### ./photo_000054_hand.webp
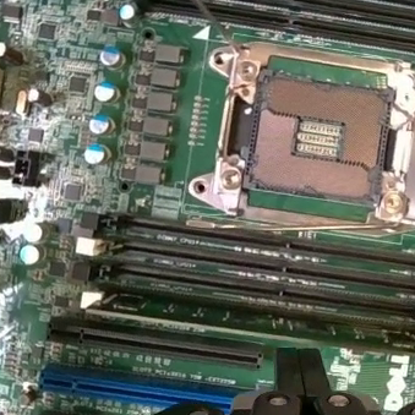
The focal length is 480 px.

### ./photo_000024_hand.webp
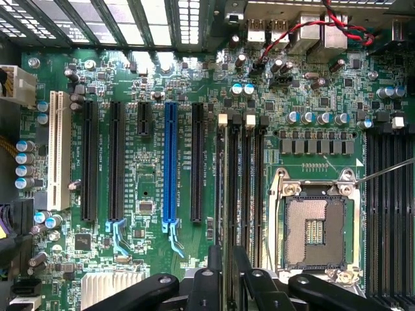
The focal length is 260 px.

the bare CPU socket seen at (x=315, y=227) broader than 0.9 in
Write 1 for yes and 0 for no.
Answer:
1
